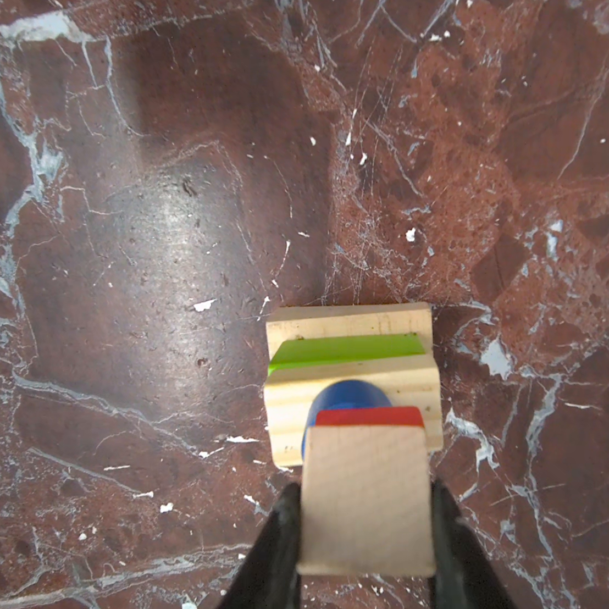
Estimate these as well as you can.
**Question:** Would you say the pale block at (367, 487) is wider than 0.6 in?
**Answer:** Yes.

**Question:** How far off is the pale block at (367, 487) from whoever took this picture? Measure in inches.
**Answer:** 3.4 in.

